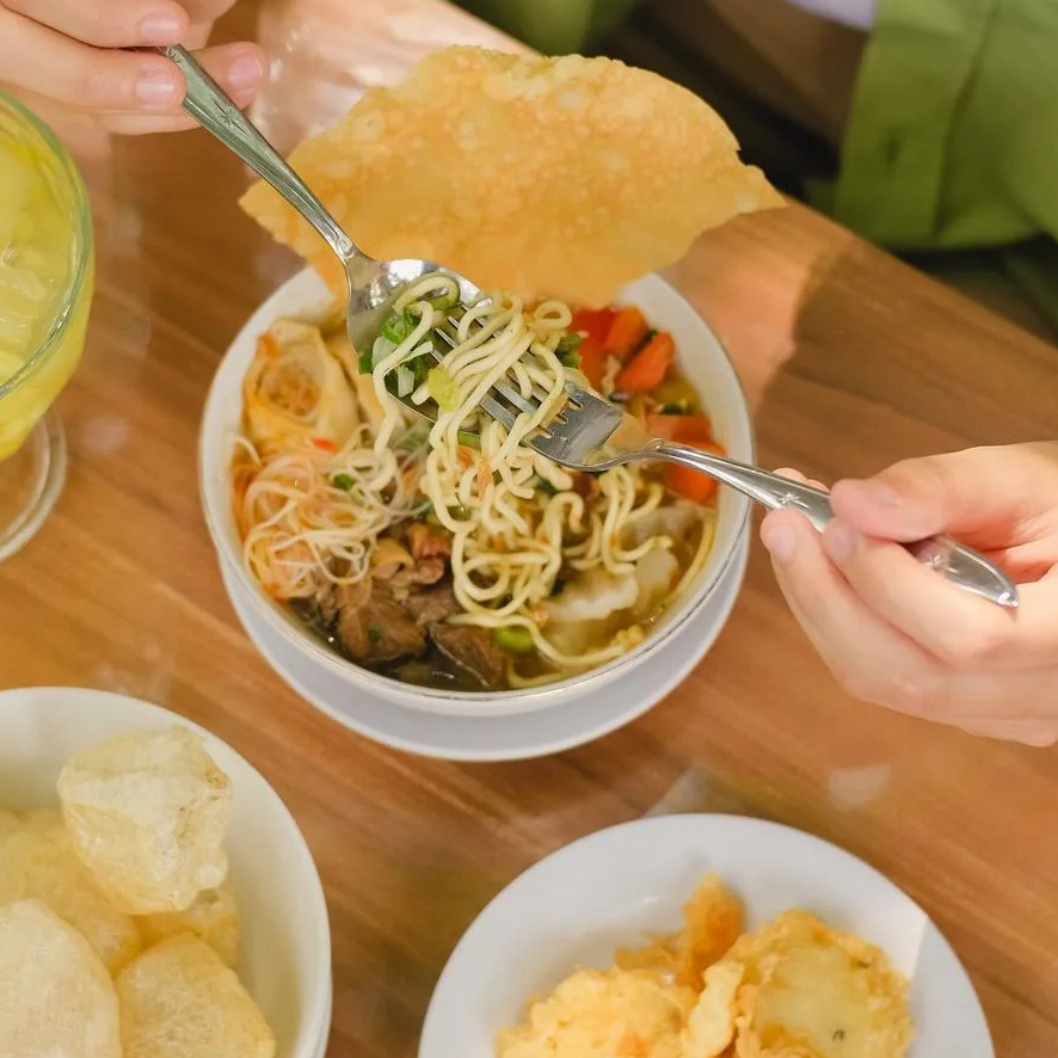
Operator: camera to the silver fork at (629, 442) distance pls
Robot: 58.1 centimeters
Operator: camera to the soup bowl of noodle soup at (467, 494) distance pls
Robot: 61.4 centimeters
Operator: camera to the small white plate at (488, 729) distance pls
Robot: 60.4 centimeters
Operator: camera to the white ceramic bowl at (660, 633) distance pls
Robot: 58.5 centimeters
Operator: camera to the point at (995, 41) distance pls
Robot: 68.6 centimeters
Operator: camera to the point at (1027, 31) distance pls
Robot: 67.7 centimeters
